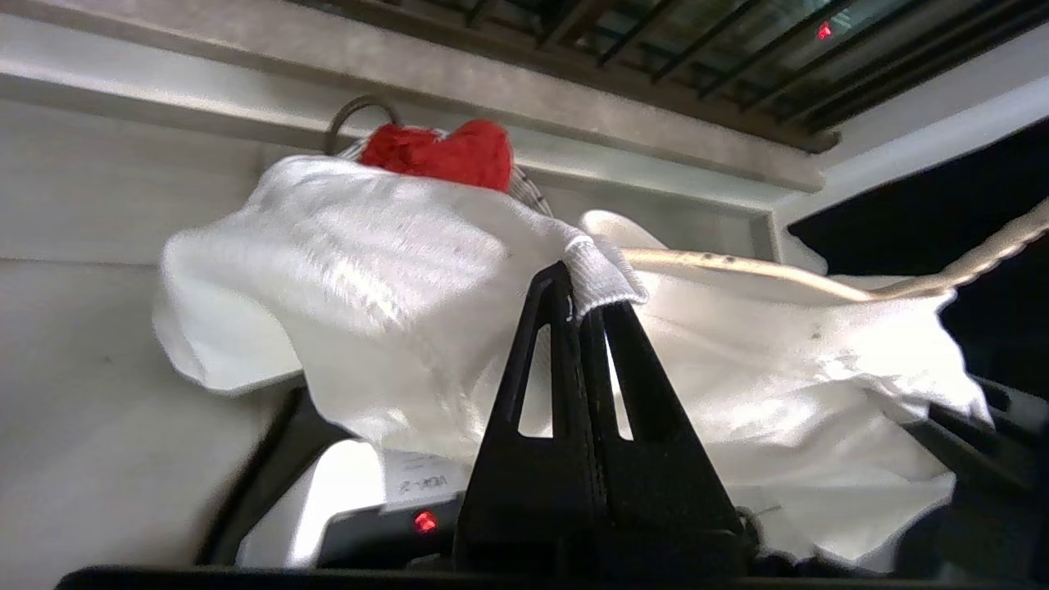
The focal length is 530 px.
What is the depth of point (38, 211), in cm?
78.8
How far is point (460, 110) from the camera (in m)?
0.904
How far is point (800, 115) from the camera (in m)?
1.217
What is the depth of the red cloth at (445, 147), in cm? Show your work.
Actual size ≈ 19.2 cm
Opposite edges: (374, 134), (511, 159)
Size in the image = √((511 − 374)² + (159 − 134)²) = 139 px
Distance from the camera = focal length × actual size ÷ size in the image = 530 × 19.2 ÷ 139 = 73.2 cm
